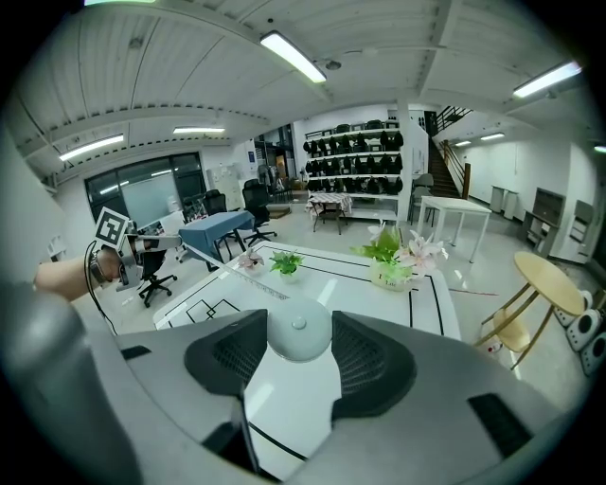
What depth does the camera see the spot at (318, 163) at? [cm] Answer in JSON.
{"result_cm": 286.3}
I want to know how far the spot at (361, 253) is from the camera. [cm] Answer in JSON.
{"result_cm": 38.0}
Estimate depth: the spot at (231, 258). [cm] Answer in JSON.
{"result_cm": 227.6}
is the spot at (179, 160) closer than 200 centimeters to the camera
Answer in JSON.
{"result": false}
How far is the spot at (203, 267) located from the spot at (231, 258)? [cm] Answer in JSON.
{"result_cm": 52.9}
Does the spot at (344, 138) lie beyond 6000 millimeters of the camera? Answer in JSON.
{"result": false}
